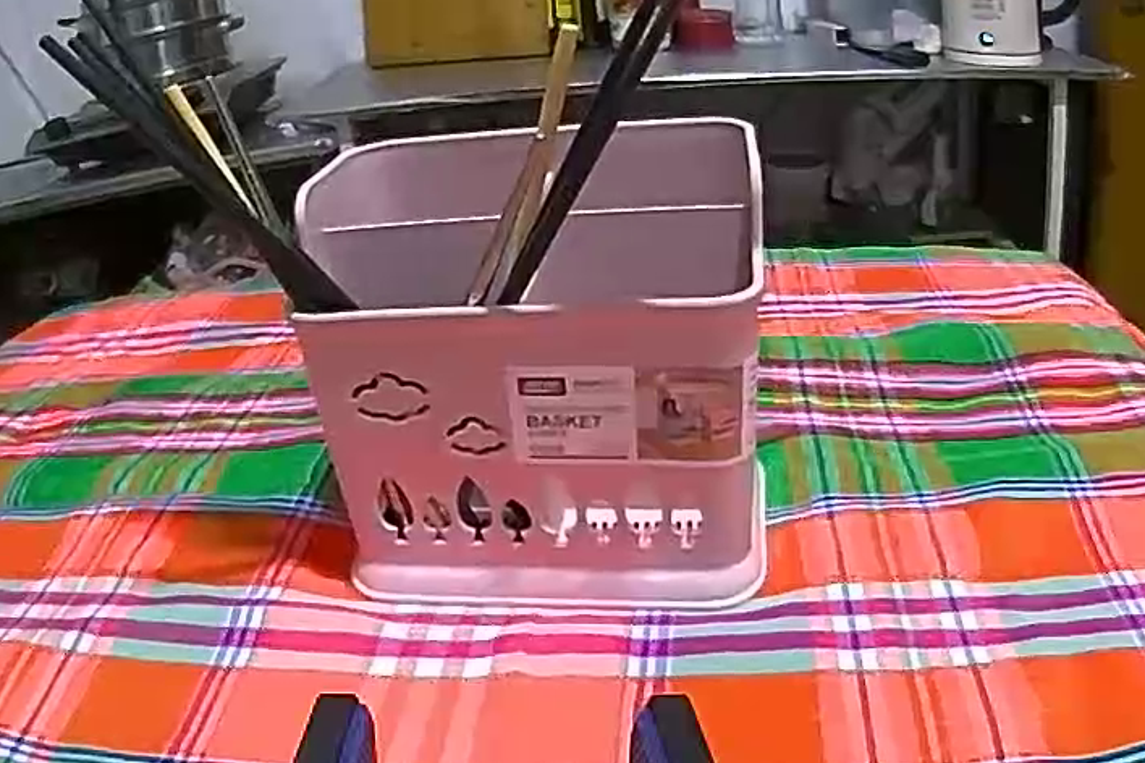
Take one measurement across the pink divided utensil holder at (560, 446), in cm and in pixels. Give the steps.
Physical size ≈ 13.8 cm
Edge pixels: (306, 364), (756, 361)
Size in the image = sqrt((756 - 306)^2 + (364 - 361)^2) = 450 px
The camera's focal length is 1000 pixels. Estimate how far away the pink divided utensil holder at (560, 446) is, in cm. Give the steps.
Distance = focal length * physical size / size in the image = 1000 * 13.8 / 450 = 30.7 cm
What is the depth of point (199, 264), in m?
1.39
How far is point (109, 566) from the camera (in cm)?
37.8
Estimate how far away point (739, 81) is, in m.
1.19
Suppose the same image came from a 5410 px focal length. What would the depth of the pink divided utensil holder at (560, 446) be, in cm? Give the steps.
Distance = focal length * physical size / size in the image = 5410 * 13.8 / 450 = 165.9 cm
